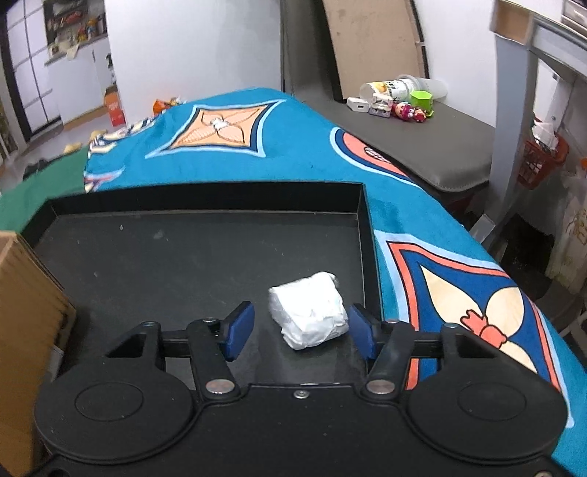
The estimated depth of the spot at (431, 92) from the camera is 59.4 centimetres.
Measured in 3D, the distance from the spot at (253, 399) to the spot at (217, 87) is 158.6 centimetres.
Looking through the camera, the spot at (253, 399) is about 5.3 centimetres away.
